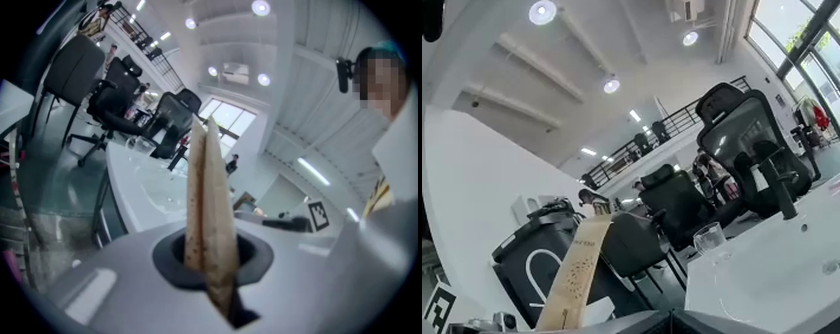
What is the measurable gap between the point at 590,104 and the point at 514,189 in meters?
4.39

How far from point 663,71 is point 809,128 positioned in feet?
15.82

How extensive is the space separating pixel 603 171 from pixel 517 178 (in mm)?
3353

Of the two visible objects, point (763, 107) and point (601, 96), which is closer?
point (763, 107)

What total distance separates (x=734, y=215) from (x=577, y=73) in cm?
613.2

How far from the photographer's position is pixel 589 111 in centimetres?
622.4

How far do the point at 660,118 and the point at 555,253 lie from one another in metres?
5.73

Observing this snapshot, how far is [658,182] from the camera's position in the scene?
66.03 inches

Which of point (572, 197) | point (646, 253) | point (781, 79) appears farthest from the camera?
point (781, 79)

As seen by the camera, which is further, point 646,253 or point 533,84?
point 533,84

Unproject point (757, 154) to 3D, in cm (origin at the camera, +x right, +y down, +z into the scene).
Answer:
(71.0, -11.5, 88.2)

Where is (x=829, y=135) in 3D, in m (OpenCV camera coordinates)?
(5.281, -1.387, 3.232)

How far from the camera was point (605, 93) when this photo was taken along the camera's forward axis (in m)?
6.20

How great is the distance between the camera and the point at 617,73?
612.5cm

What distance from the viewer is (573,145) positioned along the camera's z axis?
6.23 m

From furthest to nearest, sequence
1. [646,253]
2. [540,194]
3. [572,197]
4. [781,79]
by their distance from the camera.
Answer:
[781,79]
[572,197]
[540,194]
[646,253]

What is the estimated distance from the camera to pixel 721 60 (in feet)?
18.27

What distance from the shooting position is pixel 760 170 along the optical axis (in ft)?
1.36

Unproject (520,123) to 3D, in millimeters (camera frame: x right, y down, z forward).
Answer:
(-3409, -1474, 5529)

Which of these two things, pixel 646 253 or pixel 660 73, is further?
pixel 660 73

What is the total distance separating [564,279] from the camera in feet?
0.51

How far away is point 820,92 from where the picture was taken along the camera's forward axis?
3.14 meters

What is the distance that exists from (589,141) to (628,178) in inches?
74.27
